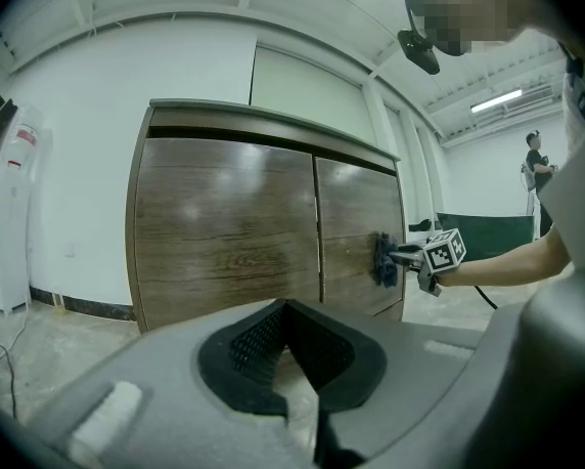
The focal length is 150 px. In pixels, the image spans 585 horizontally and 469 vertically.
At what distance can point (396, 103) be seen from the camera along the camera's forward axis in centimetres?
178.8

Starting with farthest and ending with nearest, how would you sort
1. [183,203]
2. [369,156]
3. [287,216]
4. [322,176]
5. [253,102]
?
[253,102] → [369,156] → [322,176] → [287,216] → [183,203]

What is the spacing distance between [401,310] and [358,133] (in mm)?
1678

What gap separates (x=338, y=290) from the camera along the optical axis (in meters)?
0.363

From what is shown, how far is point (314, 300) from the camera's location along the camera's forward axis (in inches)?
13.31

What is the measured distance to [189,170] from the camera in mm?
225

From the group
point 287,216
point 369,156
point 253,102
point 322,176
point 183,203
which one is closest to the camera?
point 183,203

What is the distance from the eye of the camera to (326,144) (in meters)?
0.352

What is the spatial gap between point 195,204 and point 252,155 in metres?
0.144

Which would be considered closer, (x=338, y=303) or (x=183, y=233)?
(x=183, y=233)

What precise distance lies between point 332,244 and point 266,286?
0.177 meters

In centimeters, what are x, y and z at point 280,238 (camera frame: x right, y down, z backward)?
(-2.3, 0.7, -30.3)

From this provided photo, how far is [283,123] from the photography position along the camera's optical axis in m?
0.302

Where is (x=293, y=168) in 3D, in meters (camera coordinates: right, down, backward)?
(0.002, -0.143, -0.315)

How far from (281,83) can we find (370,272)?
5.315 feet

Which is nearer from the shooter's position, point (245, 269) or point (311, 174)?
point (245, 269)

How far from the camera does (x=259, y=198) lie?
0.284 meters

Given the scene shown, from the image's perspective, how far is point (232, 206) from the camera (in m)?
0.262

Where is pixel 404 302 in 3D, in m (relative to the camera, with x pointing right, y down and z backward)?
(0.423, 0.260, -0.497)

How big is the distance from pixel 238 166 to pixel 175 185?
121mm

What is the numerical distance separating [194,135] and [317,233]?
0.327m

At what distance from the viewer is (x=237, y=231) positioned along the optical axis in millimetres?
266
